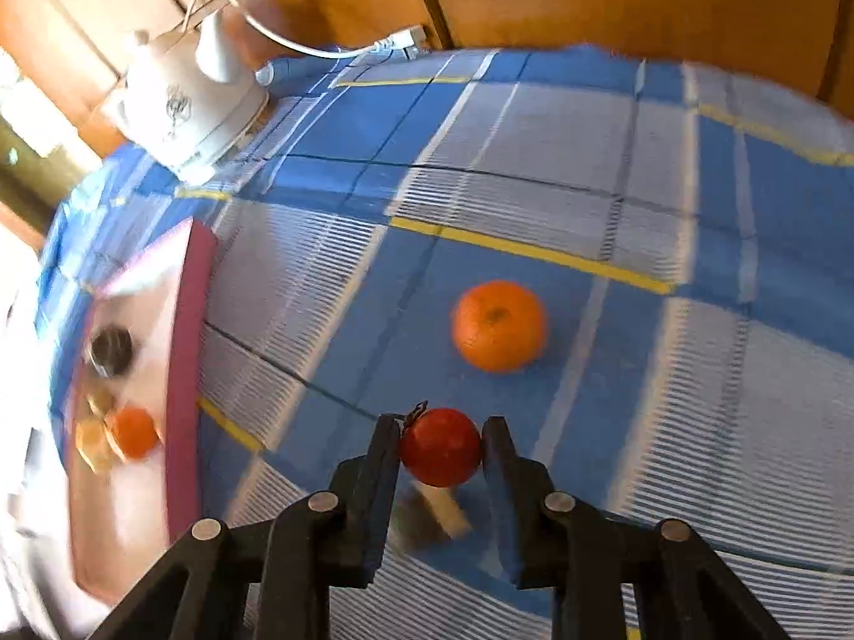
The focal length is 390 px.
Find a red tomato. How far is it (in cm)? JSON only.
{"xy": [439, 449], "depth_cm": 11.0}
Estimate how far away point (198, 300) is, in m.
0.25
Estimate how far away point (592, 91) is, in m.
0.23
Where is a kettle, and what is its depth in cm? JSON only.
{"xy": [189, 100], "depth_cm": 27.9}
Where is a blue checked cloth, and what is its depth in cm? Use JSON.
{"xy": [738, 263], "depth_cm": 15.7}
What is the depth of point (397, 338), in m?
0.20
